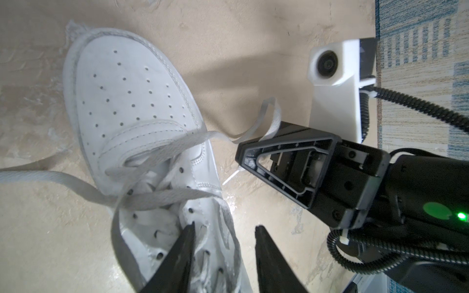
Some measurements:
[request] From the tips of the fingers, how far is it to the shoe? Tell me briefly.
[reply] Straight-line range from the fingertips to the shoe: 3.0 inches.
